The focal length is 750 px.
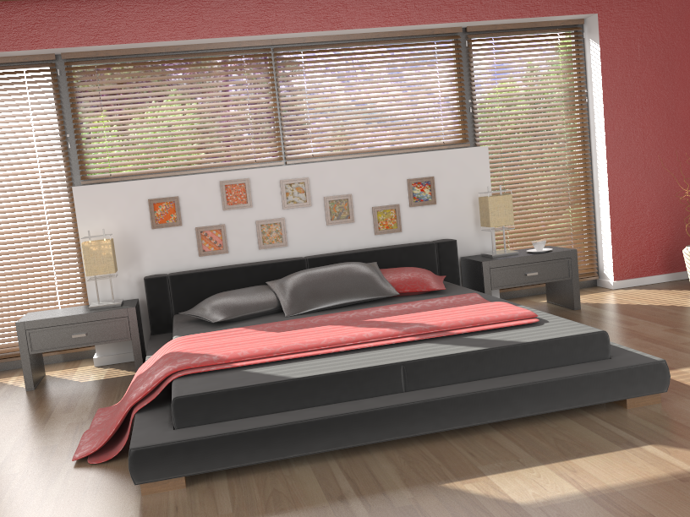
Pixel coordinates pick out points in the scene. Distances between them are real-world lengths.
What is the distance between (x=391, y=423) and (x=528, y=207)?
3.43 meters

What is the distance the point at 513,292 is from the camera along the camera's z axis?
234 inches

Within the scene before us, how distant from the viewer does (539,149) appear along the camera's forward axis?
233 inches

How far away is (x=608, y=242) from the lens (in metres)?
5.90

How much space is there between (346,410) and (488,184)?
304 cm

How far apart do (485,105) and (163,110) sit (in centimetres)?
240

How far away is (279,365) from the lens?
318 centimetres

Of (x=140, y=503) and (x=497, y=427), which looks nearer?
(x=140, y=503)

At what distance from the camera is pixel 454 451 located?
284cm

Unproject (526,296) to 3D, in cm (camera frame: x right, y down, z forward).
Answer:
(144, 30, 597)

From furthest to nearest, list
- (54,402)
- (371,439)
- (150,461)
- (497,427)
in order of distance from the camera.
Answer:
(54,402) → (497,427) → (371,439) → (150,461)

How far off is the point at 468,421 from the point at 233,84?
333 centimetres

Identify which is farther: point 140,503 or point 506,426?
point 506,426

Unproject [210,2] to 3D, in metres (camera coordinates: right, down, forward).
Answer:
(-0.90, -1.73, 5.06)

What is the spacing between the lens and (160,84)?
17.0 feet

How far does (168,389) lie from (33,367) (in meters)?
1.55

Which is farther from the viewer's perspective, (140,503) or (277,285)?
(277,285)

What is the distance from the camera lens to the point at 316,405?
2.96 m

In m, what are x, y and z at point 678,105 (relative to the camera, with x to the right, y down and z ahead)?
(2.59, -1.19, 5.90)

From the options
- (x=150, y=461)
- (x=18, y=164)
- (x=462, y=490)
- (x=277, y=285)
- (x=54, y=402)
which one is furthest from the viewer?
(x=18, y=164)

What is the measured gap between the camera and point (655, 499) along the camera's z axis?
7.51 feet

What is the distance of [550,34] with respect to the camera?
5819 mm

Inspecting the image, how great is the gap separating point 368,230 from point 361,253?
0.26 m
